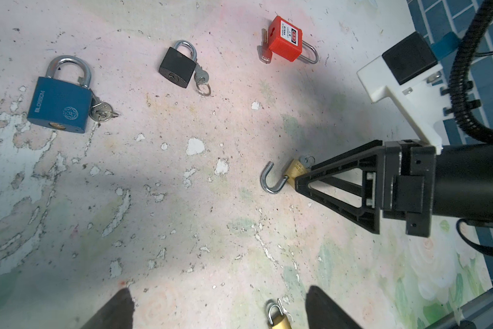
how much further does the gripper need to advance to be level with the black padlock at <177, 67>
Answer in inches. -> 7.0 in
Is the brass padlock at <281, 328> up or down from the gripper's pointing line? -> down
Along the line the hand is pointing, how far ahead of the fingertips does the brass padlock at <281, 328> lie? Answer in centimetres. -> 5.9 cm
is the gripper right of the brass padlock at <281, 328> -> nope
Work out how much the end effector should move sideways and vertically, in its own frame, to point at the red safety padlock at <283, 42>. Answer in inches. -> right: 3.7 in and up: 4.6 in
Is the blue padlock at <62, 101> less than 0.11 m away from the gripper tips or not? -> nope
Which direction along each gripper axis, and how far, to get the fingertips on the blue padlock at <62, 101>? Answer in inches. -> left: 4.8 in, up: 2.6 in and forward: 4.4 in
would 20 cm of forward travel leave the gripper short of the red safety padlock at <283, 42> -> yep
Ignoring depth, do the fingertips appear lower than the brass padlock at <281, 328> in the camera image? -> nope
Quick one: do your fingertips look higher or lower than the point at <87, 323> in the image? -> higher
